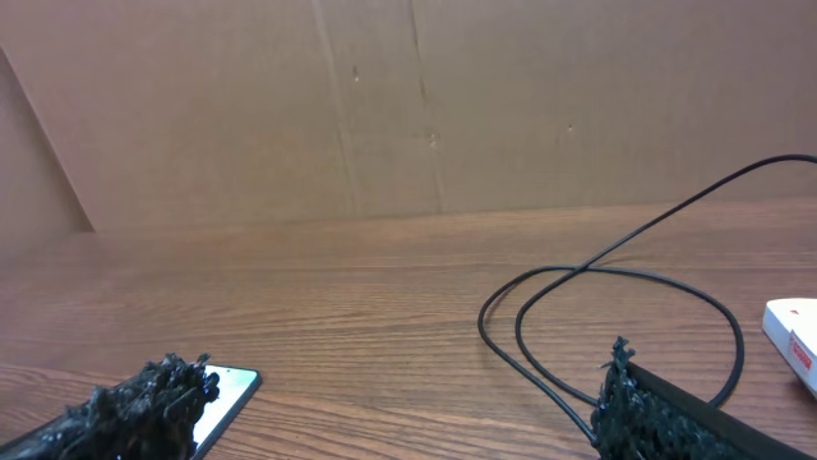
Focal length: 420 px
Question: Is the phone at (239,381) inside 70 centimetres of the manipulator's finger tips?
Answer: Yes

